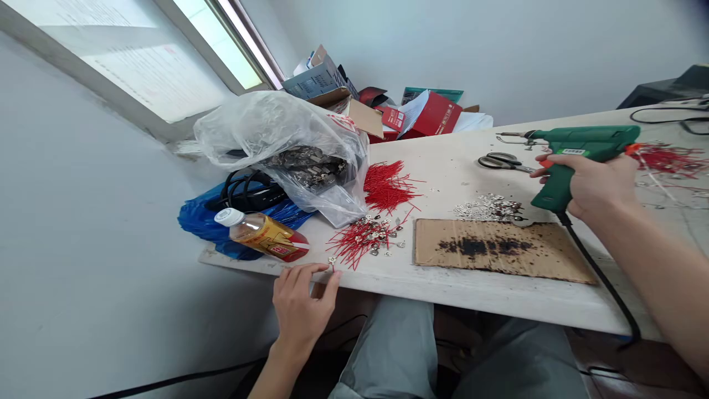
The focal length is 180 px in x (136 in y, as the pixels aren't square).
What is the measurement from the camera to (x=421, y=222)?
341mm

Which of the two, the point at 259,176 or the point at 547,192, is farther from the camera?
the point at 259,176

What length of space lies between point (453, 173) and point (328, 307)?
0.434 m

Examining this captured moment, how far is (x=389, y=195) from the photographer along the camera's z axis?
417 mm

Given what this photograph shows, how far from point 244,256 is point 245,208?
13.7cm

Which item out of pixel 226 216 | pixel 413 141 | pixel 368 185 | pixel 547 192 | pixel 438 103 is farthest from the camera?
pixel 438 103

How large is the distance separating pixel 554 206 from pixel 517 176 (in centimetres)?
13.8

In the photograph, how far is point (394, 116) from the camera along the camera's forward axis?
965 mm

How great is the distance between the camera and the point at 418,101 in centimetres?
98.4

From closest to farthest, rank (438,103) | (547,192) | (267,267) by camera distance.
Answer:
1. (547,192)
2. (267,267)
3. (438,103)

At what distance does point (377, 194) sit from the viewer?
428mm

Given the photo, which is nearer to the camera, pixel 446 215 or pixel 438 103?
pixel 446 215

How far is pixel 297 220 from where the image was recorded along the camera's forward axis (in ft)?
1.343

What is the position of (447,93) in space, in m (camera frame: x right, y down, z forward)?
(0.531, -0.804, 1.005)

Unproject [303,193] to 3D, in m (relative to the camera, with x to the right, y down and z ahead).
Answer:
(-0.105, -0.020, 0.365)

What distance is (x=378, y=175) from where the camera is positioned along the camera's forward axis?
48.5 cm

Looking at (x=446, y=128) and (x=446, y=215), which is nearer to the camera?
(x=446, y=215)

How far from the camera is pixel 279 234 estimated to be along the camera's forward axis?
0.964 ft

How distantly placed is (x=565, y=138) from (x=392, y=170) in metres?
0.307

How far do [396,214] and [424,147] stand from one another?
337 millimetres

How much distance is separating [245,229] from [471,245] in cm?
35.0

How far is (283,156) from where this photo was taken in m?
0.404

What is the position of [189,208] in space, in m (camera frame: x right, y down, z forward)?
(-0.251, 0.015, 0.270)
